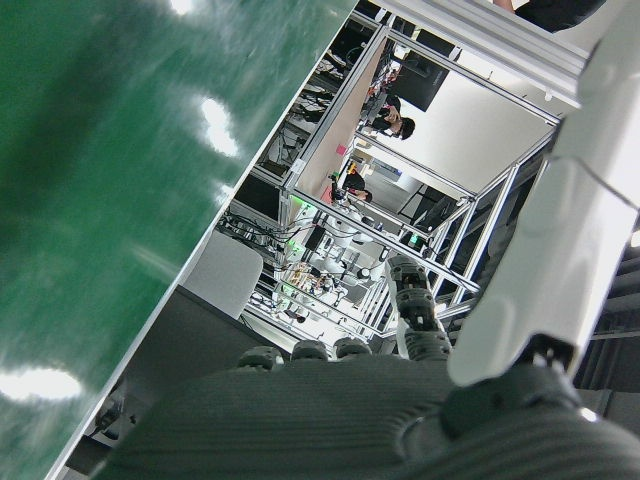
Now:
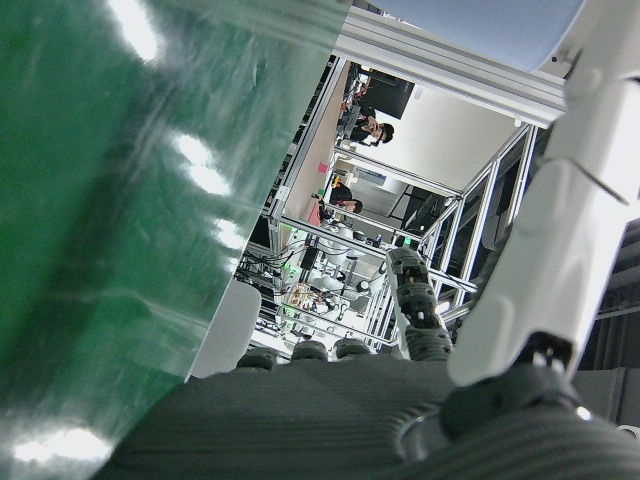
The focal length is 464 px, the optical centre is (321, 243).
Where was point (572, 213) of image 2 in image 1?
moved
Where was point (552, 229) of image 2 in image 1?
moved
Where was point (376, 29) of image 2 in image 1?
out of view
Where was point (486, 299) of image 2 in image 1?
on the gripper
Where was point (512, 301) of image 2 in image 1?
on the gripper
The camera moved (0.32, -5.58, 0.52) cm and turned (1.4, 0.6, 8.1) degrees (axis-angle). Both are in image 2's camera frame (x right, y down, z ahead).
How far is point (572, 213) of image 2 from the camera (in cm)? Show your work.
Same point in image 1: it moved, so can't triangulate
Depth by eye ≈ 7.2 cm
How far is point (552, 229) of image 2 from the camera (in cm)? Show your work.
Same point in image 1: it moved, so can't triangulate
Depth by eye ≈ 7.3 cm
